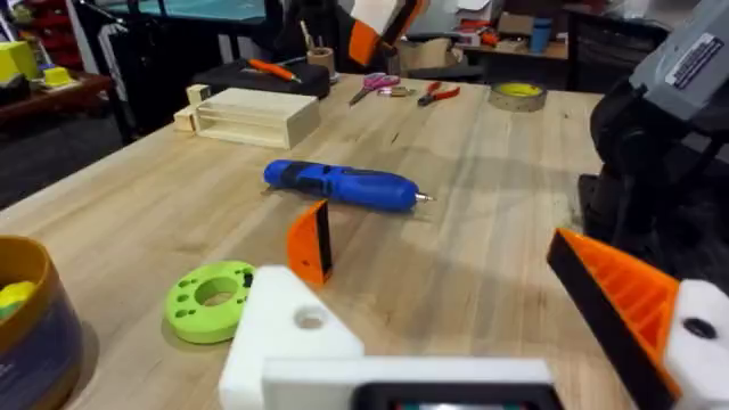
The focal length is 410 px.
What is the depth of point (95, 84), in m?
1.38
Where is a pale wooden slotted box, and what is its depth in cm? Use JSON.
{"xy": [245, 114], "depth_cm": 68.3}
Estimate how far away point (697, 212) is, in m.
1.60
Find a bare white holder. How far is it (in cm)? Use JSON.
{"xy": [285, 330], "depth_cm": 13.1}
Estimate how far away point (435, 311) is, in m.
0.38
